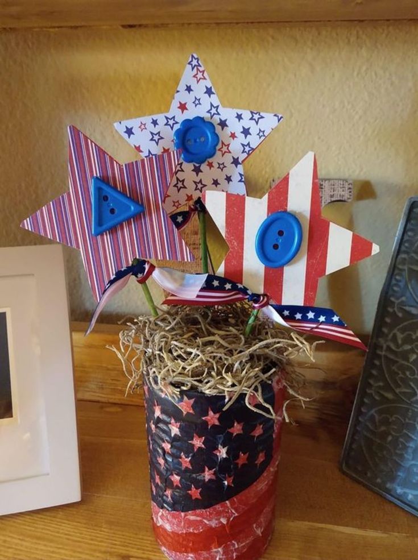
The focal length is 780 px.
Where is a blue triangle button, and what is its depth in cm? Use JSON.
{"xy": [110, 207], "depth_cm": 44.1}
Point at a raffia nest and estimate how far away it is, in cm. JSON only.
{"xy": [210, 352], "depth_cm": 44.2}
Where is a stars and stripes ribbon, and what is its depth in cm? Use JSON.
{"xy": [273, 311], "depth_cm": 43.7}
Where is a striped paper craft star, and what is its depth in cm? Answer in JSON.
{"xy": [121, 235], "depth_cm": 44.5}
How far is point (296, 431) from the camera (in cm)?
60.7
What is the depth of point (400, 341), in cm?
52.7
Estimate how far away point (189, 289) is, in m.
0.438
